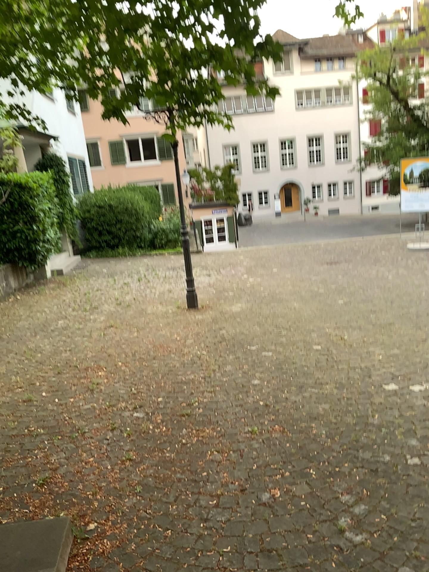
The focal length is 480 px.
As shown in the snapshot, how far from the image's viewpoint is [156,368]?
4.66m

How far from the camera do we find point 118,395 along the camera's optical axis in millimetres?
4059

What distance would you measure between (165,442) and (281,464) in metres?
0.82

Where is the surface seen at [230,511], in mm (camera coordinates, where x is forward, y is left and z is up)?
(2395, -74, -1144)

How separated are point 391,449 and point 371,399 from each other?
28.3 inches

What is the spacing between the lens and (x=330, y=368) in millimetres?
4262

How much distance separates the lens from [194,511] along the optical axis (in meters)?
2.42

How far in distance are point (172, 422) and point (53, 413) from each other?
1031 mm

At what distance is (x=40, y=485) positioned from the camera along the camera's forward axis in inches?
110

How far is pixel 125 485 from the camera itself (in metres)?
2.71

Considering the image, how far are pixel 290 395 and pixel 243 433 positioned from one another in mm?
694

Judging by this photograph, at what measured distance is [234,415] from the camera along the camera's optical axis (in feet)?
11.5

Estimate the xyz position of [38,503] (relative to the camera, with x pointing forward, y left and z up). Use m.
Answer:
(2.64, 0.98, -1.21)

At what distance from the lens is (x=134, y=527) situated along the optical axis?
92.2 inches

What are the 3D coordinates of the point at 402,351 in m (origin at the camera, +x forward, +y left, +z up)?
(4.55, -1.79, -0.64)

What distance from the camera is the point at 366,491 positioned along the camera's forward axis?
2.45 metres
